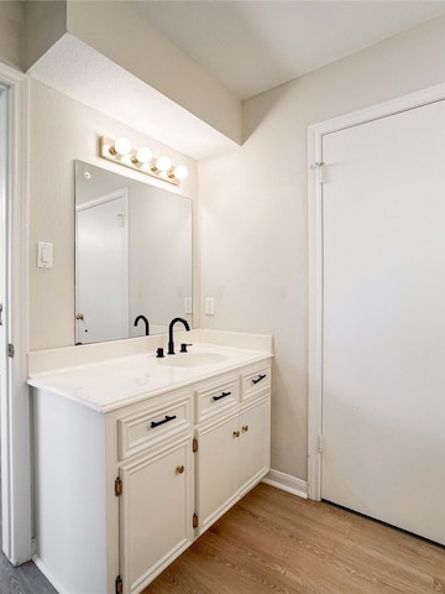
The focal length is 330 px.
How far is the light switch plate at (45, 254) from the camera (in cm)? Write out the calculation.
Edge pixels: (45, 241), (44, 268)
Physical size ≈ 12.1 cm
Size in the image = sqrt((45 - 44)^2 + (268 - 241)^2) = 27 px
Distance from the camera = focal length * physical size / size in the image = 330 * 12.1 / 27 = 147.9 cm
